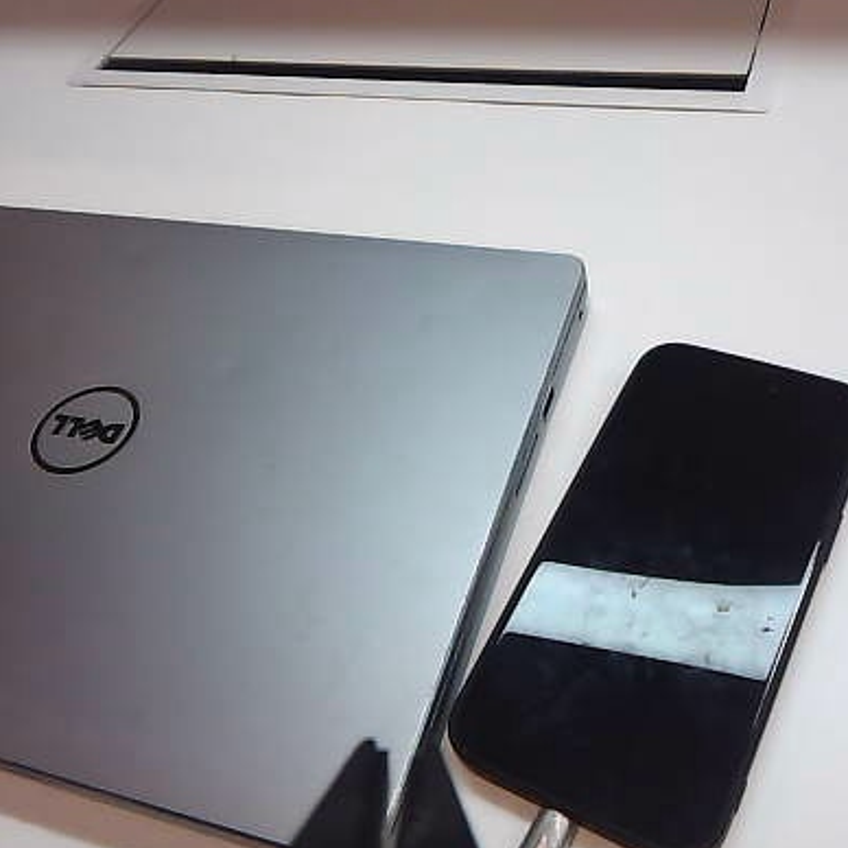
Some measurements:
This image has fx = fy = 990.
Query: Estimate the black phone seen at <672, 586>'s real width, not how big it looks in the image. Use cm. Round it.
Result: 8
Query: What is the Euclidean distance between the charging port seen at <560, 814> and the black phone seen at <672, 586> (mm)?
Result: 72
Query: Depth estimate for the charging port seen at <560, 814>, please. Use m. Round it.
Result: 0.27
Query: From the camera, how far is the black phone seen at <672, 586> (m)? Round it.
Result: 0.30
